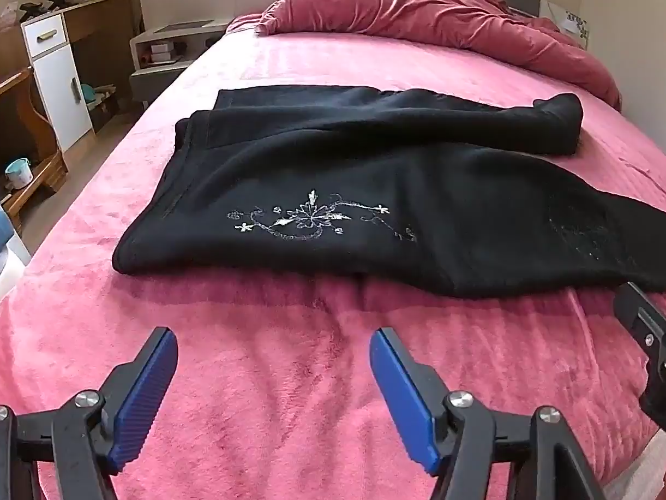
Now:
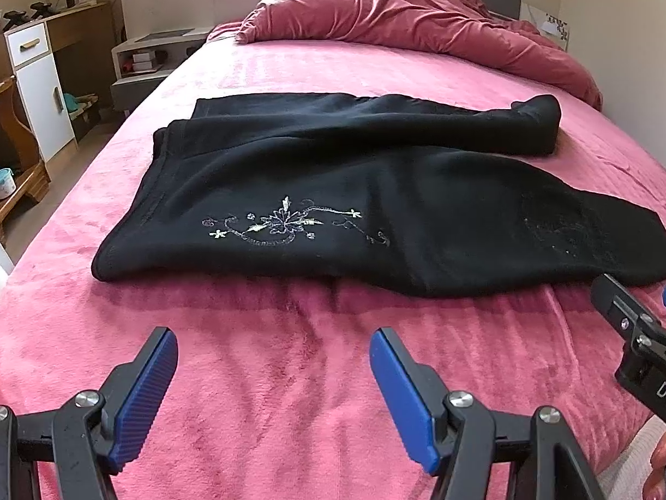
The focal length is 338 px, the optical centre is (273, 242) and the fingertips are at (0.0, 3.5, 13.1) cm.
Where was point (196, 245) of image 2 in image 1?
[221, 238]
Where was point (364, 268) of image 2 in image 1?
[393, 265]
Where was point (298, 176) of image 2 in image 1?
[325, 169]
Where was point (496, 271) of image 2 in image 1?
[523, 272]
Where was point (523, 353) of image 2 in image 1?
[546, 356]
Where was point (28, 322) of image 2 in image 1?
[46, 313]
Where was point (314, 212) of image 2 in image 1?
[341, 206]
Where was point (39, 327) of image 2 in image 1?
[58, 319]
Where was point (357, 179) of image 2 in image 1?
[385, 175]
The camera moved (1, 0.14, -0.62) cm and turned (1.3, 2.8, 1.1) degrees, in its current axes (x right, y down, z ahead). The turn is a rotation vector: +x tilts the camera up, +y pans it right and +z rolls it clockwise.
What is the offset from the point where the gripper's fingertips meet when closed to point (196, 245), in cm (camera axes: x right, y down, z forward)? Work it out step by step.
In image 1: (221, 238)
Lens distortion: small
Corrected for the turn = (221, 238) rotated by (-1.3, -2.8, -1.1) degrees = (204, 247)
Shift in x = 204 − 196 = 8 px, too small to triangulate
Depth ≈ 28.1 cm
Right of the camera = (x − centre x) × depth ÷ focal length = (196 − 273) × 28.1 ÷ 338 = -6.4 cm
Down from the camera = (y − centre y) × depth ÷ focal length = (245 − 242) × 28.1 ÷ 338 = 0.2 cm
Offset = (right, down, depth) − fingertips = (-6.4, 0.2, 28.1) − (0.0, 3.5, 13.1) = (-6.4, -3.3, 15.0) cm
Would closing now pinch that exact spot? no
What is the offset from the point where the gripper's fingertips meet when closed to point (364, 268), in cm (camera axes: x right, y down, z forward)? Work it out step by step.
In image 1: (393, 265)
Lens distortion: too large to triangulate
Depth ≈ 27.9 cm
Right of the camera ≈ 7.7 cm
Down from the camera ≈ 2.2 cm
Offset = (right, down, depth) − fingertips = (7.7, 2.2, 27.9) − (0.0, 3.5, 13.1) = (7.7, -1.3, 14.8) cm
Would closing now pinch that exact spot? no
